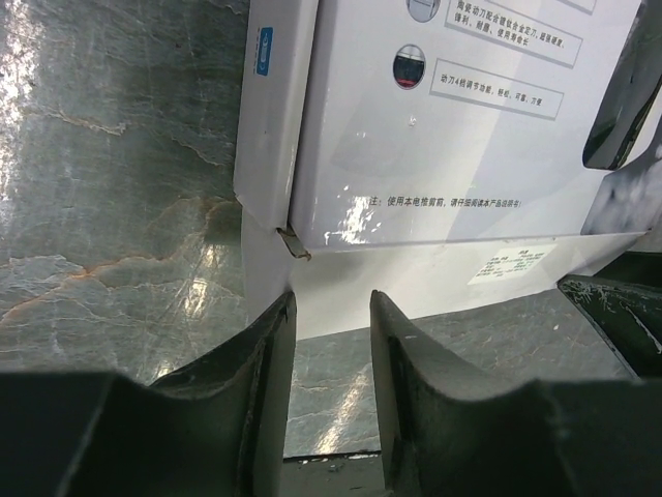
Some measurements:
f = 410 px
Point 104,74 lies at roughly 6.0 inches from the camera.
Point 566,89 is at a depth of 6.8 inches.
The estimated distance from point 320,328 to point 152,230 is 3.5 inches.
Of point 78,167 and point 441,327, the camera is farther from point 441,327.
